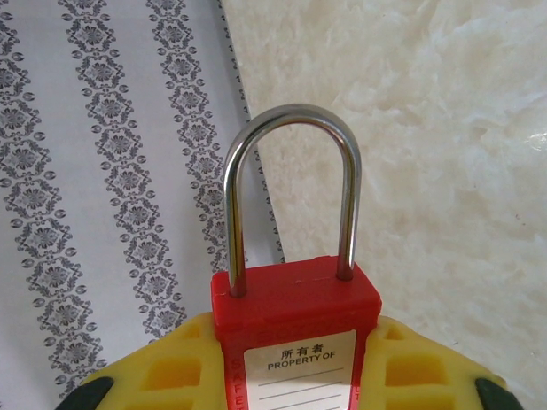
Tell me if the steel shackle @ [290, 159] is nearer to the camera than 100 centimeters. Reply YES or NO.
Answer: YES
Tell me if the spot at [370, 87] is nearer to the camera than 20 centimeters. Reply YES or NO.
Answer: NO
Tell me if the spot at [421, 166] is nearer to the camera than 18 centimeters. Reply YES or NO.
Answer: NO
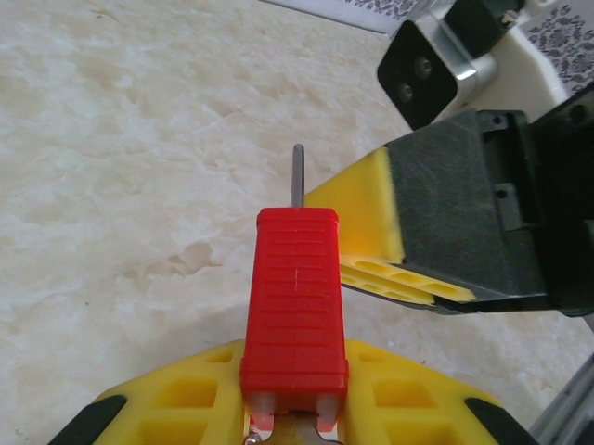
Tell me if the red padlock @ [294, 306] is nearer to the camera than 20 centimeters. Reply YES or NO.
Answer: YES
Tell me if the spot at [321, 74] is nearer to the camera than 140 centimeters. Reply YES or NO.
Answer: YES
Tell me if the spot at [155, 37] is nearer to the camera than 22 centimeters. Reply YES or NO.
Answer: NO
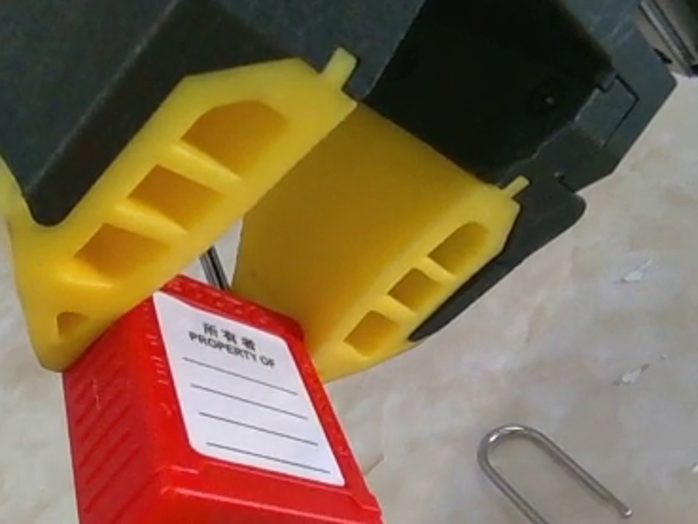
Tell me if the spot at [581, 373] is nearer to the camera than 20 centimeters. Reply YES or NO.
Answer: NO
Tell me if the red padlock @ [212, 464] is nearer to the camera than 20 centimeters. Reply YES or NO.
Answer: YES
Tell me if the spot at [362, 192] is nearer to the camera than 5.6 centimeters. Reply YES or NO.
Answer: NO
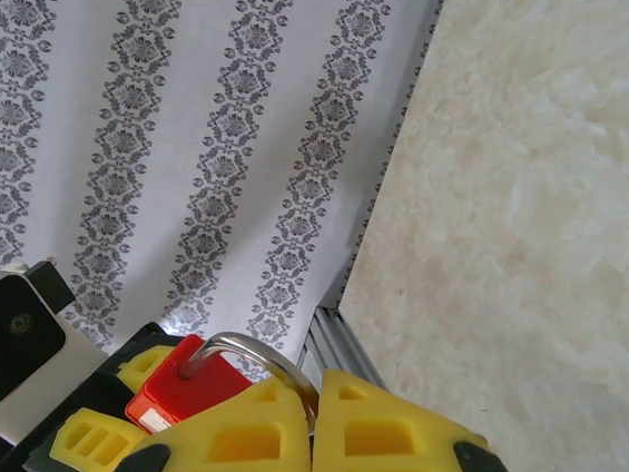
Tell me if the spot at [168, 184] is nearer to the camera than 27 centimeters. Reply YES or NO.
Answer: NO
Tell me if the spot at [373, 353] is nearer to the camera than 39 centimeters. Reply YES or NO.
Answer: NO
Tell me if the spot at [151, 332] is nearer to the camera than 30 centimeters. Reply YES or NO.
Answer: YES
